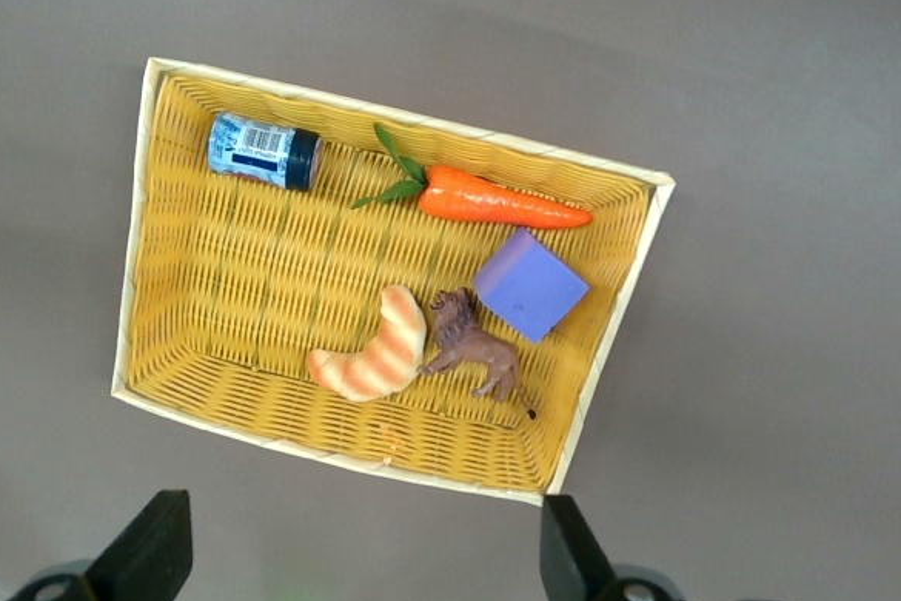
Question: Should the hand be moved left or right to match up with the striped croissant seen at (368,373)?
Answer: left

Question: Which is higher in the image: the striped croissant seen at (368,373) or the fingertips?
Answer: The striped croissant seen at (368,373)

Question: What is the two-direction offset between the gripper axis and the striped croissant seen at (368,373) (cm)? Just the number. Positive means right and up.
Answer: [-2.3, -5.0]

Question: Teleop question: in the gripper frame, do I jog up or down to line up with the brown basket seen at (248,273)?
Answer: up

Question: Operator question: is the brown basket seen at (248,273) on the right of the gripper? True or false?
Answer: False

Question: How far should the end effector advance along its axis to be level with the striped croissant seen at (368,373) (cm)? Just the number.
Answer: 34.1

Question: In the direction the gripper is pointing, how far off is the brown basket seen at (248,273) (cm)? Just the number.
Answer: 36.7

